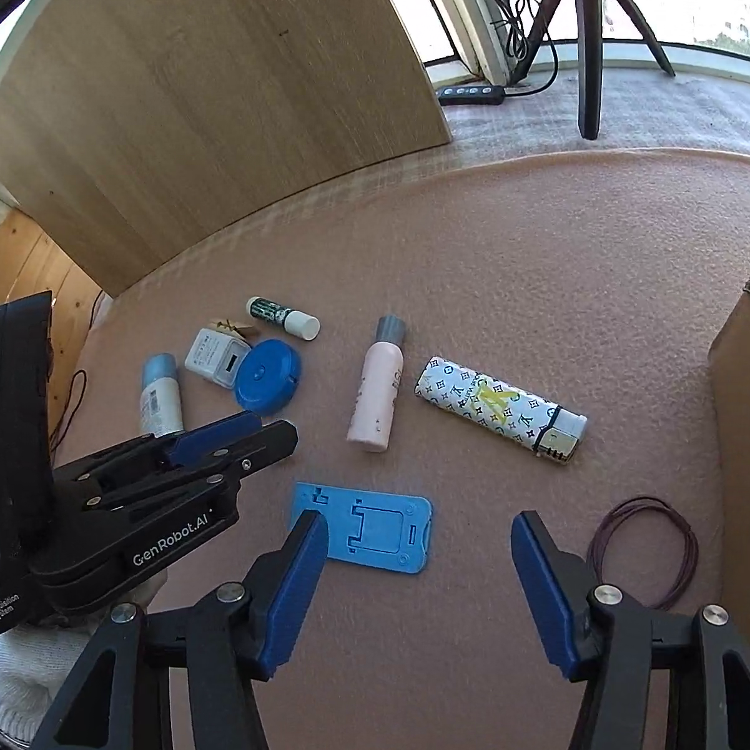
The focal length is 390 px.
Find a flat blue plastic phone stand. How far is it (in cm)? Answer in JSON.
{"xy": [366, 534], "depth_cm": 18.0}
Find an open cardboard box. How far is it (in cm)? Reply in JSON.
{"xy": [747, 384], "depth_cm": 10.1}
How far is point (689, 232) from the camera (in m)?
0.17
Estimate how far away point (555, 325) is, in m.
0.18
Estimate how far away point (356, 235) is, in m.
0.26
